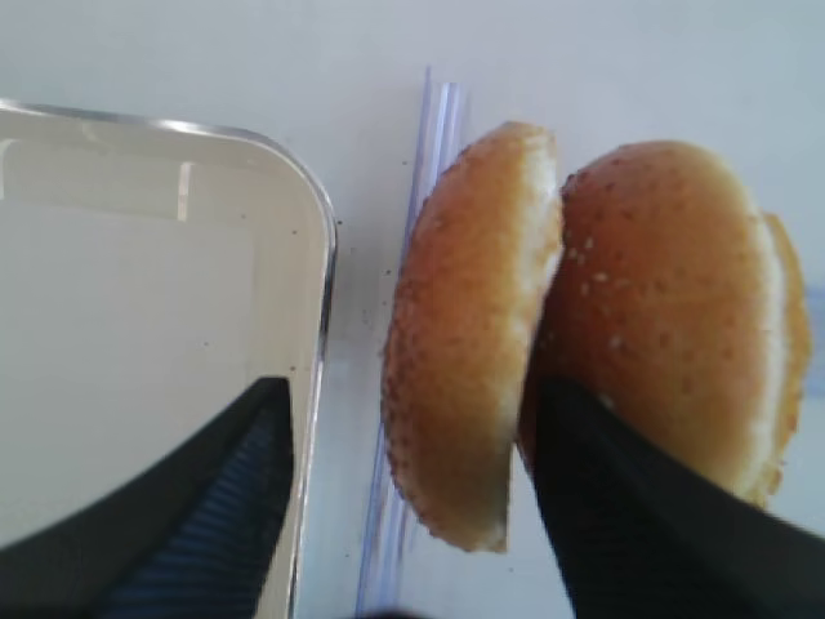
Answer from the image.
Input: how far left-right is the bun @ column 485, row 244 relative to the hand
Output: 12 mm right
Input: In the tool frame, what's the up-or-down component of the offset to the bun @ column 485, row 244 from the tool axis?
Output: 38 mm up
